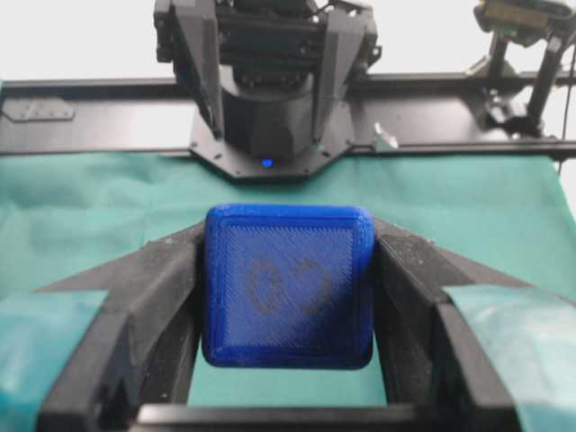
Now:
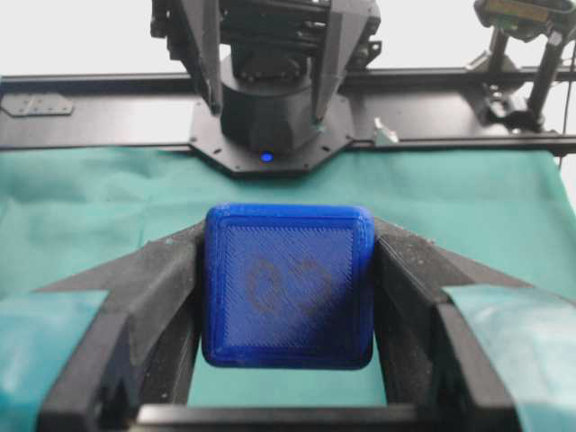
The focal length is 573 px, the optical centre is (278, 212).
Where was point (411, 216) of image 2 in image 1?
[411, 221]
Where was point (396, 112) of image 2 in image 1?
[396, 117]
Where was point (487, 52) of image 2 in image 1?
[486, 57]
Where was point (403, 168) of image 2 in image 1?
[403, 173]
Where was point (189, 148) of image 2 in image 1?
[190, 153]
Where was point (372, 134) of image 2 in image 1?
[372, 140]
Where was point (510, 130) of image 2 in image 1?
[510, 136]
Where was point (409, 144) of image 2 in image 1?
[409, 149]
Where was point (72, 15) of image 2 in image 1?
[73, 21]
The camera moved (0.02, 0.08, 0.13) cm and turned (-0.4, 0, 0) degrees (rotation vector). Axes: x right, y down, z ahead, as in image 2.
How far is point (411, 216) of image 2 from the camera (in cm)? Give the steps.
Same point in image 1: (411, 221)
Lens distortion: small
With the camera's turn undone = (411, 221) rotated by (0.4, 0, 0) degrees = (411, 217)
Parallax in y = 217 − 216 = 1 px, too small to triangulate
Depth by eye ≈ 62.7 cm
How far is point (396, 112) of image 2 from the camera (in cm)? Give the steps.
Same point in image 1: (396, 117)
Lens distortion: small
With the camera's turn undone = (396, 117) rotated by (0.4, 0, 0) degrees = (396, 113)
Parallax in y = 113 − 112 = 1 px, too small to triangulate
Depth by eye ≈ 78.3 cm
